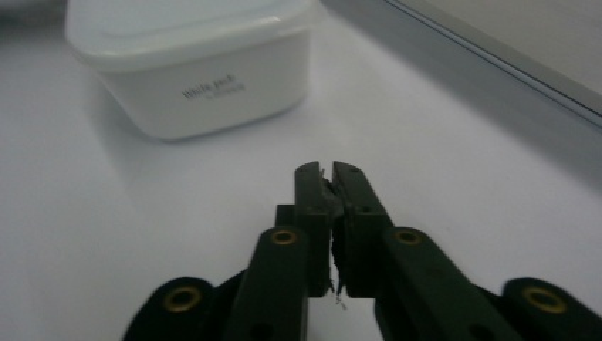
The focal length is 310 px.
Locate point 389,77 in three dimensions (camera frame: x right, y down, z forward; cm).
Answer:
(5.8, -6.1, 20.1)

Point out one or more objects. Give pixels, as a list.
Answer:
- container (192, 67)

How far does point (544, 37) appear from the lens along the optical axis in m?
0.192

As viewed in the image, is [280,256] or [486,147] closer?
[280,256]

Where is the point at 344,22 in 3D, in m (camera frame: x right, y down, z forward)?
(0.033, -0.113, 0.235)

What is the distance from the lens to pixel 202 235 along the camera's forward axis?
0.483 feet

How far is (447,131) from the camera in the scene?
177mm

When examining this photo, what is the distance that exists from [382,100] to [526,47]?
0.307 ft

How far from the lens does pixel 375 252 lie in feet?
0.247

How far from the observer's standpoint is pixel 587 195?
15.3cm

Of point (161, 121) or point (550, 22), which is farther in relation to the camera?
point (550, 22)

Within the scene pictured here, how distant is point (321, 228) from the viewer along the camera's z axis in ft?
0.255

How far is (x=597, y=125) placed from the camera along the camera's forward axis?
174 mm

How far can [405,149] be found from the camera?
17.1cm

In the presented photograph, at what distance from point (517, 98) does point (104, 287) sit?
0.246 meters

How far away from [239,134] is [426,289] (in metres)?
0.144

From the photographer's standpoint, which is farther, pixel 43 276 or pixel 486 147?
pixel 486 147

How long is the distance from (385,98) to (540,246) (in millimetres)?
111
